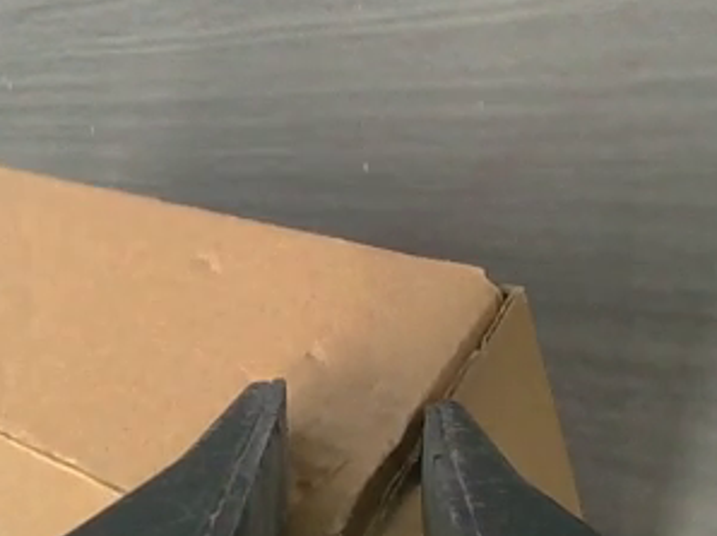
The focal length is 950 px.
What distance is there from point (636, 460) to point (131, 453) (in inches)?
7.04

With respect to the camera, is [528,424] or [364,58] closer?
[528,424]

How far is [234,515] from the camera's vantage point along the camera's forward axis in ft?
0.309

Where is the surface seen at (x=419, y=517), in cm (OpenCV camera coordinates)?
(1.0, 4.1, 15.1)

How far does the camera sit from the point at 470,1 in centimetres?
34.7

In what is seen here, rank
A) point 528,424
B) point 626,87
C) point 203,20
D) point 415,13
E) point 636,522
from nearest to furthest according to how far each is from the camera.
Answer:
point 528,424, point 636,522, point 626,87, point 415,13, point 203,20

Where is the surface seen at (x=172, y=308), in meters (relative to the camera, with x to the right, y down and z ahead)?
(-0.036, 0.008, 0.184)

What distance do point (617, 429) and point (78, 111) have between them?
12.12 inches

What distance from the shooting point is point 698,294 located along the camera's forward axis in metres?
0.285

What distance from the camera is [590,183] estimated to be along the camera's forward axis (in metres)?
0.310

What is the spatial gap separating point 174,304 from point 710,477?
17.5cm

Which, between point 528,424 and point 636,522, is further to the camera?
point 636,522

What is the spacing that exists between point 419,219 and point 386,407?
200mm

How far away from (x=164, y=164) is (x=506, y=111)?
0.553ft

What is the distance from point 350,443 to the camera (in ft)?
0.488

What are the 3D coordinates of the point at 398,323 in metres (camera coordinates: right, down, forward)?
(0.007, 0.010, 0.163)

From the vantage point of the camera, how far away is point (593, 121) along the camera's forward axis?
12.31 inches

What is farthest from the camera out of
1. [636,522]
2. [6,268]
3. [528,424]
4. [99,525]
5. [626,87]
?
[626,87]

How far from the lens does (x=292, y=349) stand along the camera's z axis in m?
0.167

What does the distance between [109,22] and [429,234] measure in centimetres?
21.9

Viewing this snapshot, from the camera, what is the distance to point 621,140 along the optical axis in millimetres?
306

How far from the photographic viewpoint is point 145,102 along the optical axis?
1.445 ft
